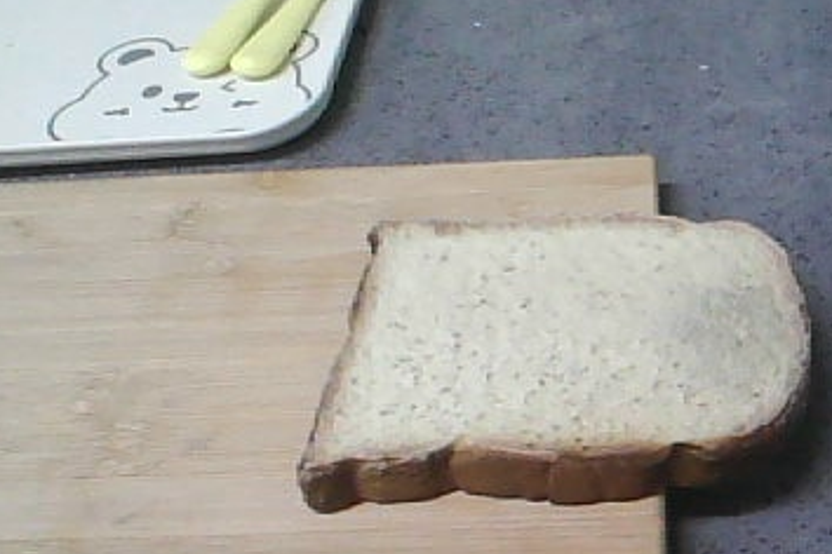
Prompt: Given the tray at (27,50) and the bread at (565,360), return the one farther from the camera.
Response: tray

Prompt: is the bread at (565,360) thinner than 13 in across
(Y/N)
Response: Y

Prompt: what is distance between the tray at (27,50) and the bread at (565,360)
In inches, please.
Response: 14.8

